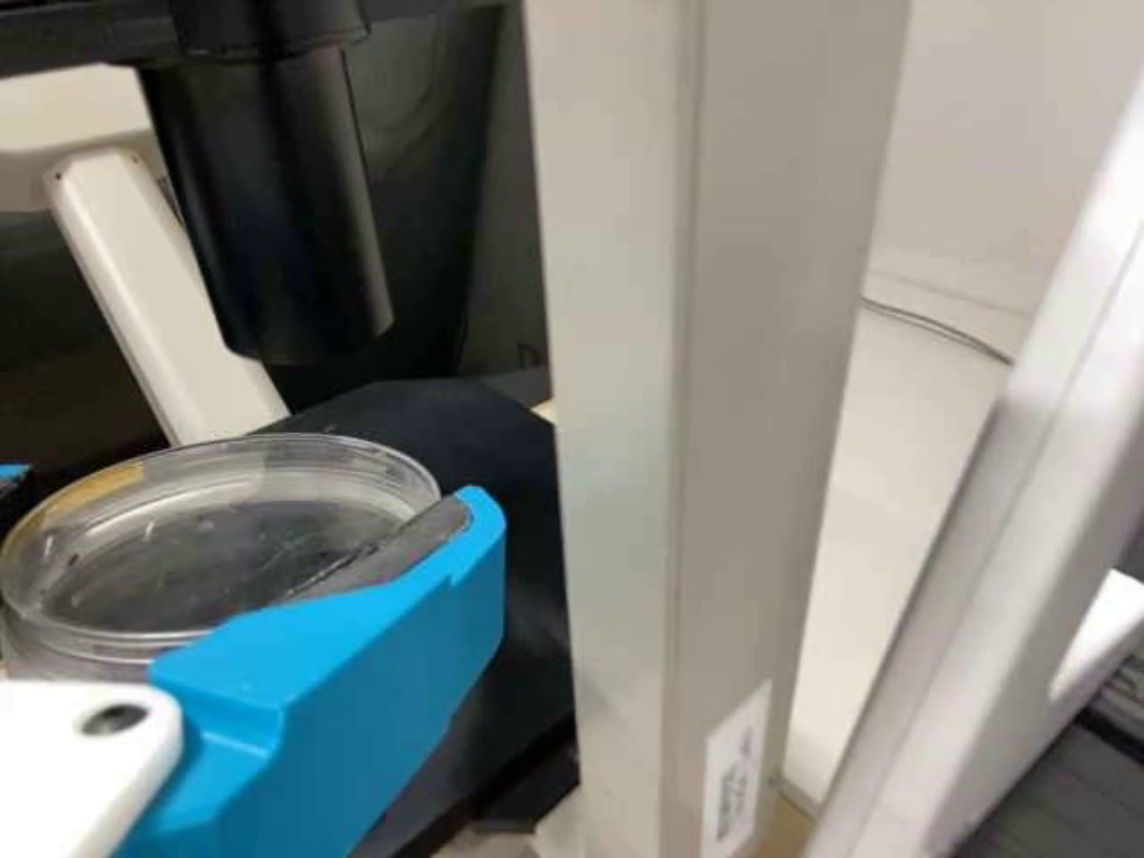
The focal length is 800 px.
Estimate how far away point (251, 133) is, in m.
0.15
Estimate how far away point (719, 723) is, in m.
0.14
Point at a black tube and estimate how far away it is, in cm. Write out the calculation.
Location: (260, 142)
Edge pixels: (241, 62), (299, 362)
Size in pixels = √((299 − 241)² + (362 − 62)²) = 306 px
Real size ≈ 6.2 cm
Distance = focal length × real size / size in pixels = 800 × 6.2 / 306 = 16.2 cm
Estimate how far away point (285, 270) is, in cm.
17.2
